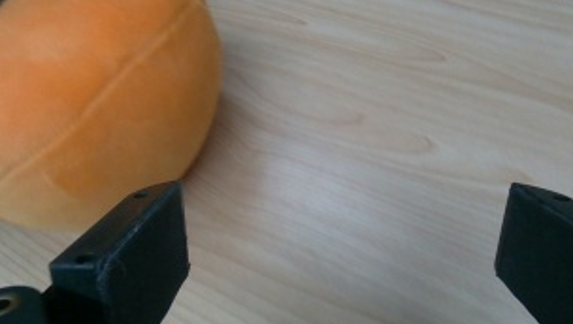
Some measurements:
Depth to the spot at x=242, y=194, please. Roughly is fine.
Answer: About 9 inches from the camera.
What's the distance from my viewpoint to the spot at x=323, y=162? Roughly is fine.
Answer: 9 inches, roughly.
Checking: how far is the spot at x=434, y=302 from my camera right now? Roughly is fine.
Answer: The depth is 7 inches.
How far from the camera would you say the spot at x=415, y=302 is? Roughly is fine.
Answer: The depth is 7 inches.
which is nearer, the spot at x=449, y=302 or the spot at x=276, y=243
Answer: The spot at x=449, y=302 is closer to the camera.
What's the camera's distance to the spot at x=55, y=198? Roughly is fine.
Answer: 7 inches, roughly.
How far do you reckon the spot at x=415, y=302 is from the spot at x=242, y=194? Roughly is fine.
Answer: Best guess: 4 inches.
